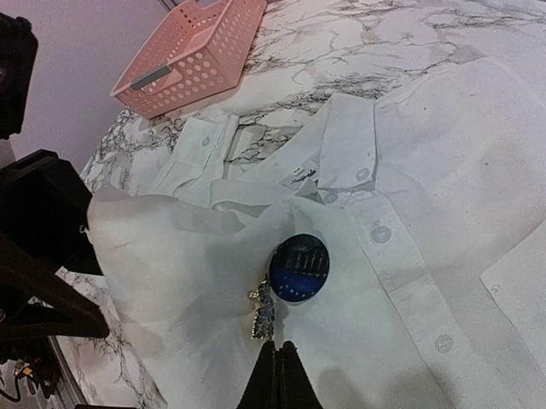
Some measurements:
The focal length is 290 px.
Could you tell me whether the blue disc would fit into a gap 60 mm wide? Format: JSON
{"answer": true}
